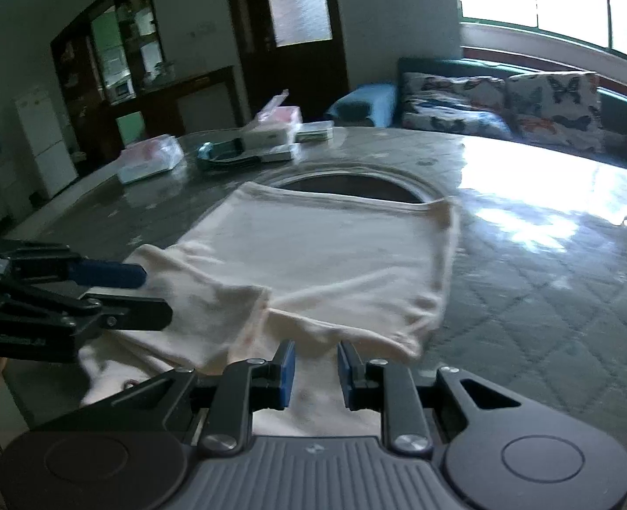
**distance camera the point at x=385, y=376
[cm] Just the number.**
8.6

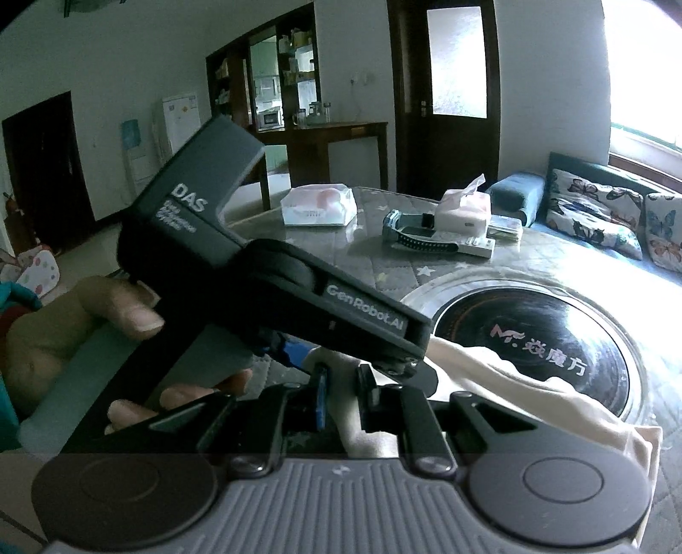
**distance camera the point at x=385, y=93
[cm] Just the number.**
217.8

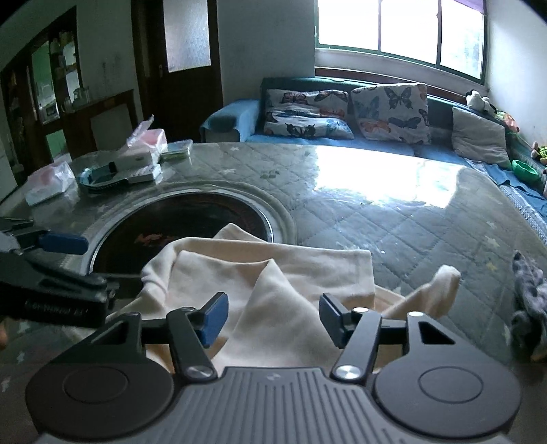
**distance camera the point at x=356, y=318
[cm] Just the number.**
9.0

